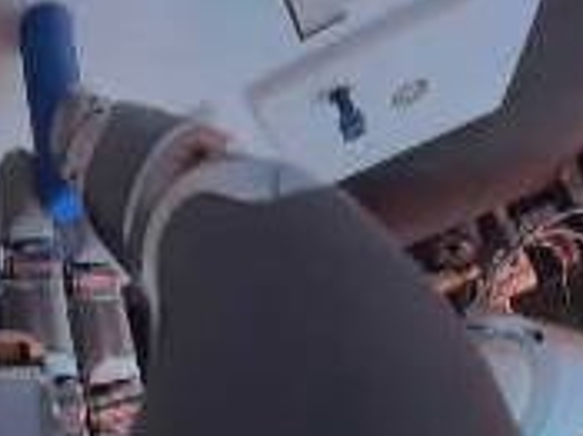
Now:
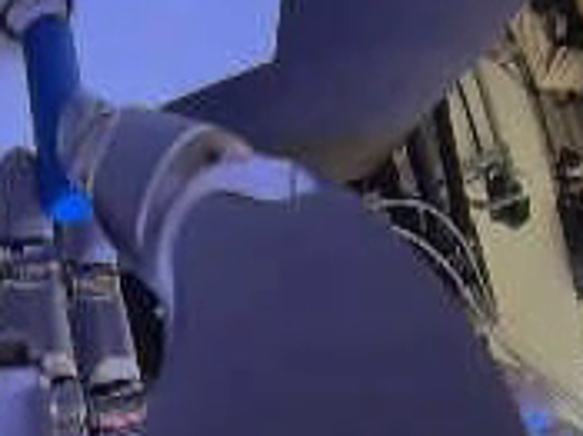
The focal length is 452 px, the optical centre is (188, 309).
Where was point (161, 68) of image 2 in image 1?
[443, 116]
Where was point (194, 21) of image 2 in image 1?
[468, 90]
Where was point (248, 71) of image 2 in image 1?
[483, 115]
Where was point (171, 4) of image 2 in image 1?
[462, 83]
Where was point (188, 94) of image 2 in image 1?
[448, 131]
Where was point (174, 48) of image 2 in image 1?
[454, 105]
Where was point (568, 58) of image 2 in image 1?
out of view
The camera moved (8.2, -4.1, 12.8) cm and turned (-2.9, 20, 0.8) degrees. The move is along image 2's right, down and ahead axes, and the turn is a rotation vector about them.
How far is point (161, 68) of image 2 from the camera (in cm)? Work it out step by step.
Match in image 1: (443, 116)
Lens distortion: too large to triangulate
Depth by eye ≈ 18.0 cm
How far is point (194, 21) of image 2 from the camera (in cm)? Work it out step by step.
Match in image 1: (468, 90)
Lens distortion: too large to triangulate
Depth by eye ≈ 15.8 cm
